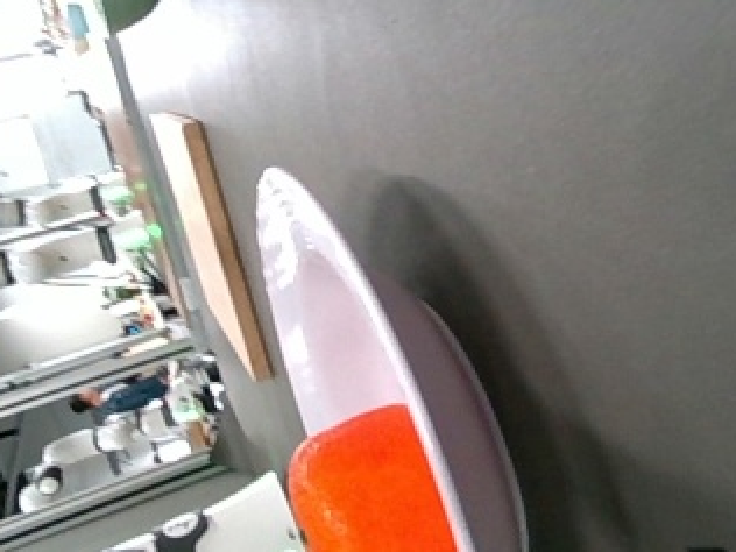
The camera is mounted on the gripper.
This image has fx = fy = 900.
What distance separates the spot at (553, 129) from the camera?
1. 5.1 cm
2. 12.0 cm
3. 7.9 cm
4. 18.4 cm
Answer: 4.
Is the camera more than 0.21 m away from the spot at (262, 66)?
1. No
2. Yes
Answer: 2.
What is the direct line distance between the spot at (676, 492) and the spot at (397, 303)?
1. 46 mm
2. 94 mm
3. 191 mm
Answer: 2.
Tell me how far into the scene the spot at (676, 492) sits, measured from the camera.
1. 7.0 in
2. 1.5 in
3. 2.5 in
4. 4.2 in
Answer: 1.
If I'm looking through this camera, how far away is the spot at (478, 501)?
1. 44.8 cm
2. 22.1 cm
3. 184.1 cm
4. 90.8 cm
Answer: 2.
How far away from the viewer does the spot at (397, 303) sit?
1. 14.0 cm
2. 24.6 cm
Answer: 2.
